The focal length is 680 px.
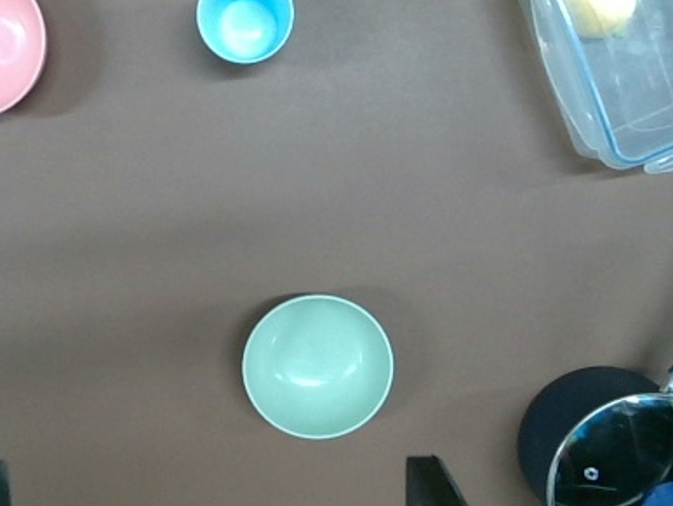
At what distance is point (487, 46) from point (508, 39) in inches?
0.79

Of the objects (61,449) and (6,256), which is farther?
(61,449)

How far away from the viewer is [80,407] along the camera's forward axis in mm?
651

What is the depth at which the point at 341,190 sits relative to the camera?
63.9 centimetres

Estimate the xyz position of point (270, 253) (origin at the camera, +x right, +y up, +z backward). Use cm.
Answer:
(-6.4, 0.0, -64.3)

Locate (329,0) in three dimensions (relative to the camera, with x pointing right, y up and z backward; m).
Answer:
(-0.007, 0.230, -0.605)

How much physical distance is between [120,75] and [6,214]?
17.3 cm

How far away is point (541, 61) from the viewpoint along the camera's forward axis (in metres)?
0.637

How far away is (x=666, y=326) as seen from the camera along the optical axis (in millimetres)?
698

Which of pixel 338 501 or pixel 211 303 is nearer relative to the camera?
pixel 211 303

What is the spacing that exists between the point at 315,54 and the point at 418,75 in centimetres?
9.7

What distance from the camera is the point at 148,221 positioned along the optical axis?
2.048ft

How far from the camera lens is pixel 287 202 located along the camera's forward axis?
0.636 meters

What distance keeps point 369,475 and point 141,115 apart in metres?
0.421

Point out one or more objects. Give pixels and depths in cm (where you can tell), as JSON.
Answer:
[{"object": "small blue cup", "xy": [246, 14], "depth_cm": 59.2}, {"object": "lidded black saucepan", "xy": [642, 454], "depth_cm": 65.9}, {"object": "clear box", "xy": [646, 21]}, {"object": "green bowl", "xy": [319, 366], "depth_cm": 66.4}, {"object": "brown desk", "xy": [218, 202], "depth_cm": 62.8}]

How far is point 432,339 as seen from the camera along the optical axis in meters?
0.677

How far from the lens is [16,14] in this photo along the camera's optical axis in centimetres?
55.7
